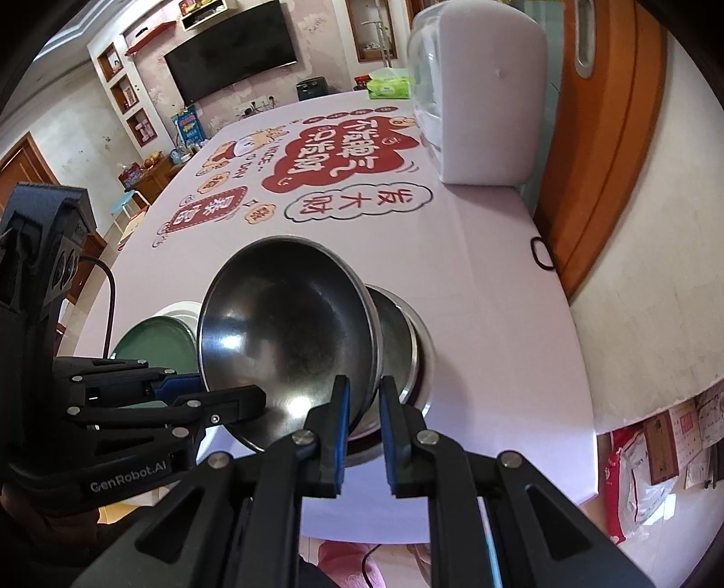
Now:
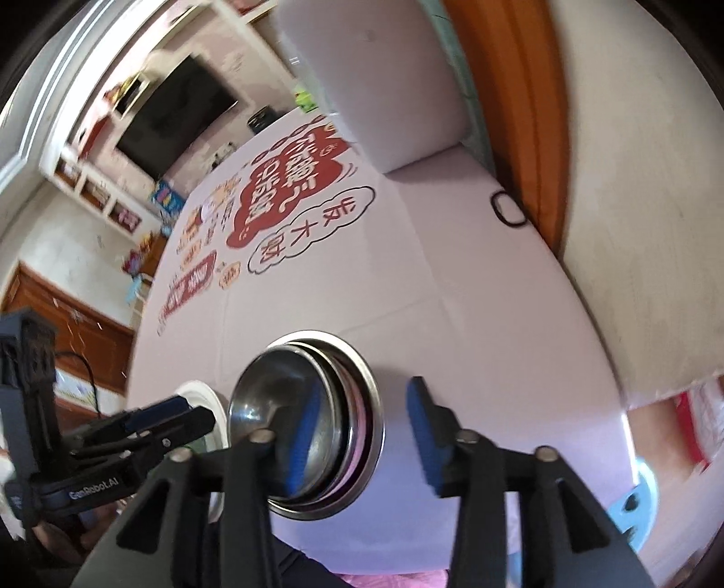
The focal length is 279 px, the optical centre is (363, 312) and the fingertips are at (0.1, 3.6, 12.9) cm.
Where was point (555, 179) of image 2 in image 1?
[593, 246]
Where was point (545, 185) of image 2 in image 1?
[581, 247]
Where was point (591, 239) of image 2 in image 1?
[602, 296]
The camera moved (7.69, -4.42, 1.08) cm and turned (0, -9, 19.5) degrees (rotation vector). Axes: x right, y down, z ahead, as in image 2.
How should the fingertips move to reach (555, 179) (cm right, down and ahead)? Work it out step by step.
Same point in image 1: (593, 246)
Lens distortion: too large to triangulate
Estimated depth ≈ 14.9 cm
Right of the camera ≈ 14.0 cm
Down from the camera ≈ -9.7 cm
Offset = (right, down, depth) - fingertips = (14.0, -9.7, 14.9) - (0.1, 3.6, 12.9) = (13.9, -13.3, 2.0) cm
Between the fingers? no
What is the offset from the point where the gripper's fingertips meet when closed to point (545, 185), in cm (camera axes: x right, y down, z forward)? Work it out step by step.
Same point in image 1: (581, 247)
Lens distortion: too large to triangulate
Estimated depth ≈ 16.8 cm
Right of the camera ≈ 14.3 cm
Down from the camera ≈ -10.1 cm
Offset = (right, down, depth) - fingertips = (14.3, -10.1, 16.8) - (0.1, 3.6, 12.9) = (14.2, -13.7, 3.9) cm
Between the fingers? no
